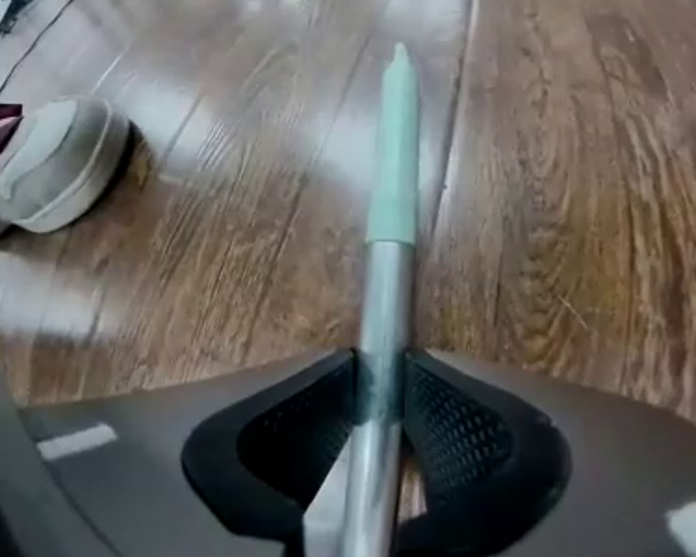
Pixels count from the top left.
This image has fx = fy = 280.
[request] By what amount is the surface at <305, 169> deeper than the surface at <335, 377>? Answer in cm. Round it. Digits only.
[reply] 3
[request] How far away does the handle near <388, 181> sit from the point where this was shot? Answer in cm. Round it. Digits only.
[reply] 12
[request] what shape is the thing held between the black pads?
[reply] It's a long, thin, straight rod that narrows to a tip at the far end.
[request] State how much farther from the camera the surface at <231, 220> is than the surface at <435, 283>. Answer in cm. Round it. Digits only.
[reply] 2
[request] Find the depth of the surface at <301, 338>. Answer in cm. Round it. Digits only.
[reply] 12
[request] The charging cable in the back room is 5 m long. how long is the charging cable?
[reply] The charging cable is 5 m long.
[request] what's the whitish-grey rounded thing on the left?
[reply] It looks like a shoe, only partly in view.
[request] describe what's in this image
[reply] A gripper with black textured pads is holding a silver rod with a mint green end above a wood-look floor, with a light shoe off to the left.
